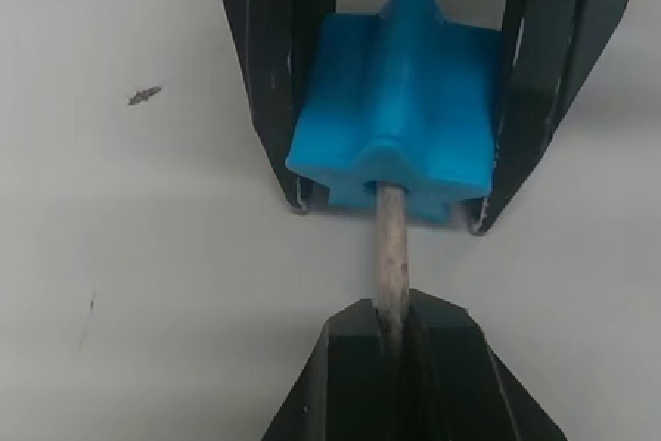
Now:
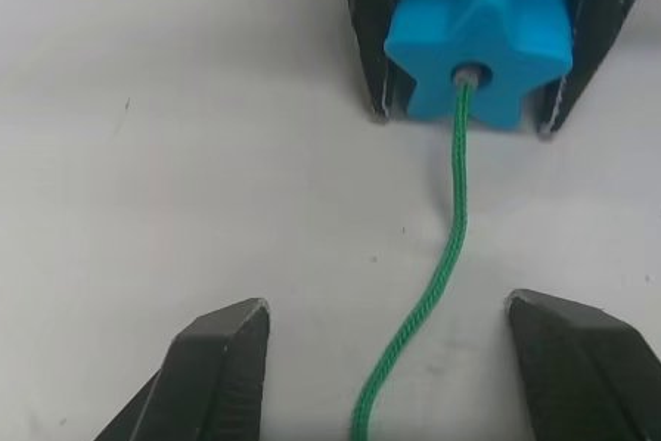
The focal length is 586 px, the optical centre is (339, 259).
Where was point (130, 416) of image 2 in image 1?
on the gripper
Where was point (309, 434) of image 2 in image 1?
out of view
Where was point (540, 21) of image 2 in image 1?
moved
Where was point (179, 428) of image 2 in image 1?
on the gripper
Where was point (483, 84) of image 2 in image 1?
moved
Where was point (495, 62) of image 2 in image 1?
moved
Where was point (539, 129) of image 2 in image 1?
moved
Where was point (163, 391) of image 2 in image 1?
on the gripper
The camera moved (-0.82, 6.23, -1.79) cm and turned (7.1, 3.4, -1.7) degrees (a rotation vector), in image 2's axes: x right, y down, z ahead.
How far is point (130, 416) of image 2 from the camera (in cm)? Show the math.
In image 1: it moves with the camera, so can't triangulate
Depth ≈ 6.7 cm
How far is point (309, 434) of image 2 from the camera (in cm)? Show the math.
In image 1: out of view, so can't triangulate
Depth ≈ 9.3 cm
